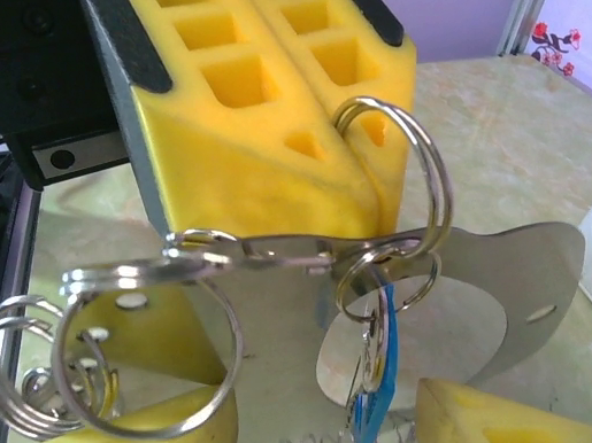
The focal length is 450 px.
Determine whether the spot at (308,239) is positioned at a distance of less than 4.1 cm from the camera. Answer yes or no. no
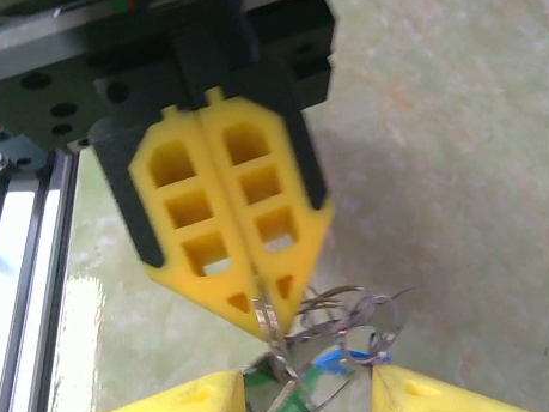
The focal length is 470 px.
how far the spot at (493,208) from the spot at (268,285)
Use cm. roughly 31.6 cm
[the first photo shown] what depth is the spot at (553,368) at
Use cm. roughly 30.7 cm
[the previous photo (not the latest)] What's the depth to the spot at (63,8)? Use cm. roughly 9.8 cm
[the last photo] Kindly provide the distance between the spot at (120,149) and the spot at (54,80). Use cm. roughly 2.5 cm
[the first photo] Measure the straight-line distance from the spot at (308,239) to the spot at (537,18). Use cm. roughly 85.6 cm
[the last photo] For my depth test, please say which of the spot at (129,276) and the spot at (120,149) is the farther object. the spot at (129,276)
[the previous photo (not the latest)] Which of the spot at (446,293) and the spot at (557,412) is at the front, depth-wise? the spot at (557,412)
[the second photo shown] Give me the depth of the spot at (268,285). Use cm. roughly 12.1 cm
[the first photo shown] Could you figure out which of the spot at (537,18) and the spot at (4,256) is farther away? the spot at (537,18)
